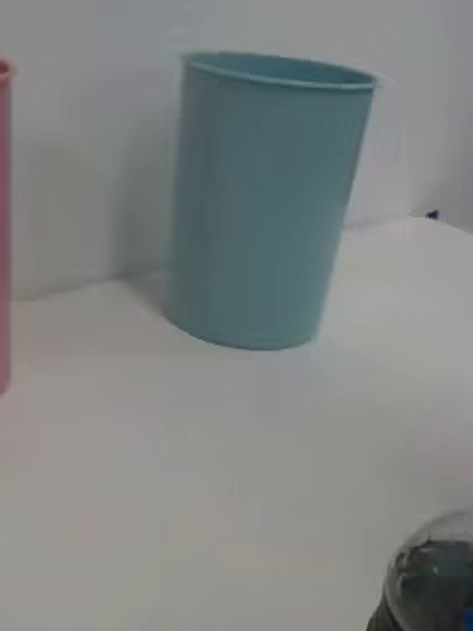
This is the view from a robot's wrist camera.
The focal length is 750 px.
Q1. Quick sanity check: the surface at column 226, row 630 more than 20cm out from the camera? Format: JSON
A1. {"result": true}

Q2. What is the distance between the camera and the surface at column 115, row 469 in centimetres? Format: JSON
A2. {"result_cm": 48.5}

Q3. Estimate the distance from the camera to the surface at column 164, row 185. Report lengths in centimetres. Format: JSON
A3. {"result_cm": 77.8}

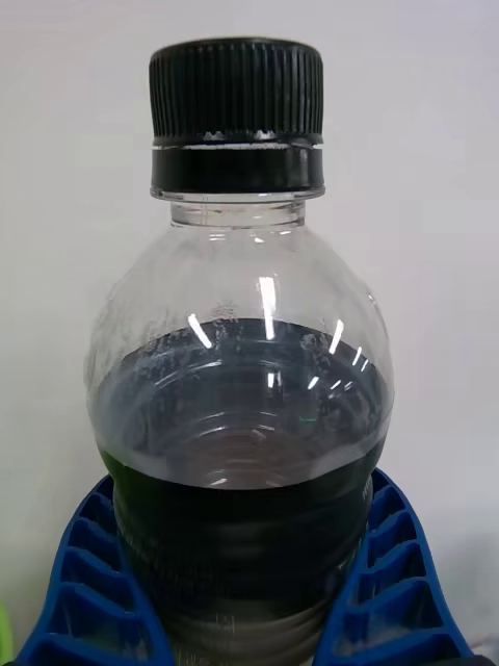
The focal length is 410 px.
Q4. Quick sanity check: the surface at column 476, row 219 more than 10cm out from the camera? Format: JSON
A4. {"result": true}

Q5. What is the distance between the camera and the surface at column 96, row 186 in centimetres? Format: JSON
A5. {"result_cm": 21.4}

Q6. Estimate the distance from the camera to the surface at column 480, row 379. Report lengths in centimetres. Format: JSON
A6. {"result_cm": 35.0}

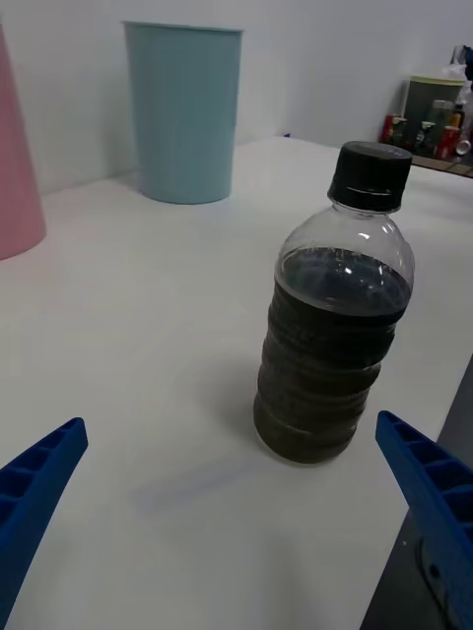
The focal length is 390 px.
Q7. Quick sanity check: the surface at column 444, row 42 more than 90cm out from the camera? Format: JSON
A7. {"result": true}

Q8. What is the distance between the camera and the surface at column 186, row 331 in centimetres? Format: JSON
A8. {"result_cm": 34.5}

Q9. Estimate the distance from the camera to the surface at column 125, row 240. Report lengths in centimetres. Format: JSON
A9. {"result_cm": 48.6}

